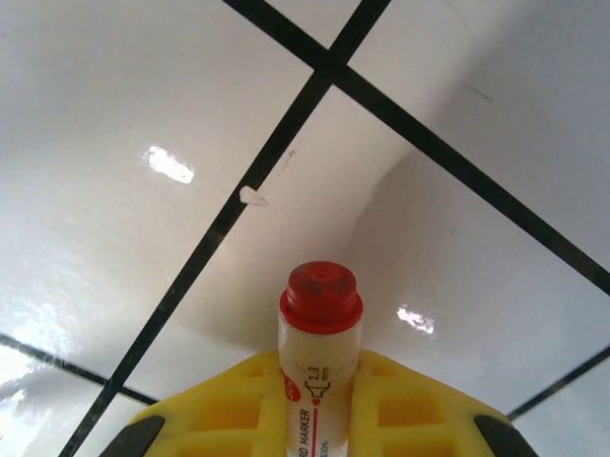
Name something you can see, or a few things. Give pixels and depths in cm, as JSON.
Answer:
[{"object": "marker", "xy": [320, 333], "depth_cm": 7.1}]

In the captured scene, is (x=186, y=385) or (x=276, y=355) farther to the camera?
(x=186, y=385)

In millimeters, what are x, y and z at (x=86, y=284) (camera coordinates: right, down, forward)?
(-51, 13, 91)

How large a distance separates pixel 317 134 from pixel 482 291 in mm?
53

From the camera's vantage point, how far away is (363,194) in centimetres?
7.9

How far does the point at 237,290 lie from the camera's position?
0.298 feet

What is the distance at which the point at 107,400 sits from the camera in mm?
110

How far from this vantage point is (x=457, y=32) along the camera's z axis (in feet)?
0.214

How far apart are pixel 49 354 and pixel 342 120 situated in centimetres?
9.6

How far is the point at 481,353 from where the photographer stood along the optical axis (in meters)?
0.100

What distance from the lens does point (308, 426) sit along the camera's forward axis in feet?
0.264

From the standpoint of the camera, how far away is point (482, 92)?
0.070 m

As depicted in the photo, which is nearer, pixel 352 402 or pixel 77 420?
pixel 352 402

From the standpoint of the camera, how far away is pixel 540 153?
0.245 feet

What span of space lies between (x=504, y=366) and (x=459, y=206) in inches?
2.01

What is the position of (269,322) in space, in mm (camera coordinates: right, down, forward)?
(-9, 23, 96)

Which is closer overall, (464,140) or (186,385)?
(464,140)

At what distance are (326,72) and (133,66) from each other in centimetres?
3.4
